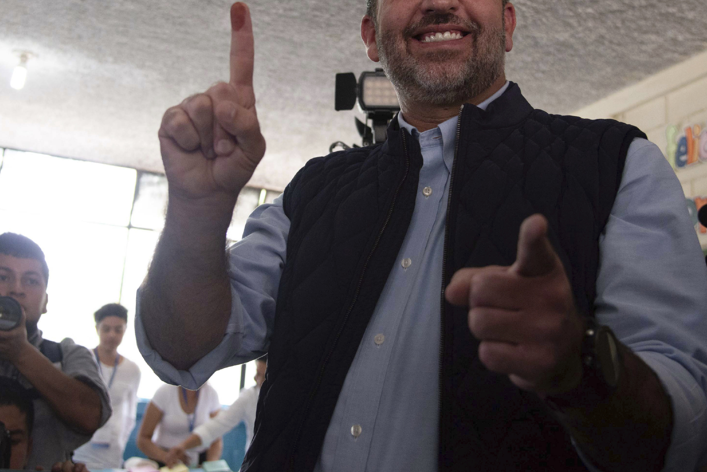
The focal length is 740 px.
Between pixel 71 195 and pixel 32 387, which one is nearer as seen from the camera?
pixel 32 387

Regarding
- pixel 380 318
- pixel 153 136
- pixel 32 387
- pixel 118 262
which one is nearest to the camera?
pixel 380 318

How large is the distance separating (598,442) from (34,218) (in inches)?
293

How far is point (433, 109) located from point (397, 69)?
0.26 ft

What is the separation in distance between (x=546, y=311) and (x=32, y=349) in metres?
1.60

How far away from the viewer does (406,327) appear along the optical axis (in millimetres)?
826

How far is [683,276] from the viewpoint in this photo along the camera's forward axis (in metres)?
0.73

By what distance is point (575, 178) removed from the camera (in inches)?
33.0

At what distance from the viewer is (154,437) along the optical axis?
415cm

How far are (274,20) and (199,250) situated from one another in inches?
134

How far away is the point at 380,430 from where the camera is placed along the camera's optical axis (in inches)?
31.0

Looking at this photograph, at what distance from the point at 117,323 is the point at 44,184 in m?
3.47

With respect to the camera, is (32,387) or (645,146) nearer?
(645,146)

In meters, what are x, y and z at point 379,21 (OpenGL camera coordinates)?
(0.04, 0.33, -1.12)

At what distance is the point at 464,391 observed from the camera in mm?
747

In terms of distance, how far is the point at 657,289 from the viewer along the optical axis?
0.72 meters

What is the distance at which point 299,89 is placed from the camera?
499 centimetres

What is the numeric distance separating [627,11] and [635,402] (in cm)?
347

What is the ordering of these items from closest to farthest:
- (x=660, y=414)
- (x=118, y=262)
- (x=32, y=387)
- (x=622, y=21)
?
(x=660, y=414), (x=32, y=387), (x=622, y=21), (x=118, y=262)

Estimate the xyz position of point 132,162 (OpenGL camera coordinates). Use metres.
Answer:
(-2.23, 0.74, -7.30)

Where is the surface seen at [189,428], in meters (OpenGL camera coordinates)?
(-0.90, -1.06, -4.04)

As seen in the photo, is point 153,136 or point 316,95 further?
point 153,136

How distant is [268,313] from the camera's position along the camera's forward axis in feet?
3.19
